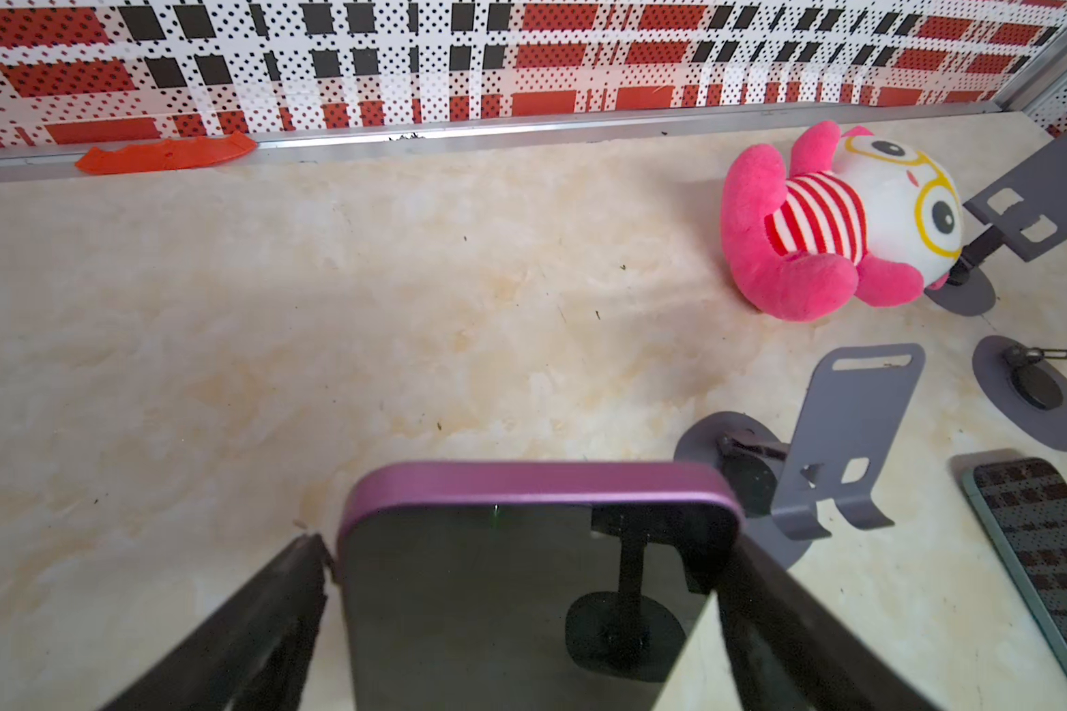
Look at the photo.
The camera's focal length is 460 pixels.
[request] In this photo, with respect to the grey sheet-metal phone stand at 1049,194, does the plush toy appear left or right? Return JSON.
[reply] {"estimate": "left"}
[request] Hey, can you tell me if the plush toy is wider than 37 centimetres? Return JSON.
[reply] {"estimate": false}
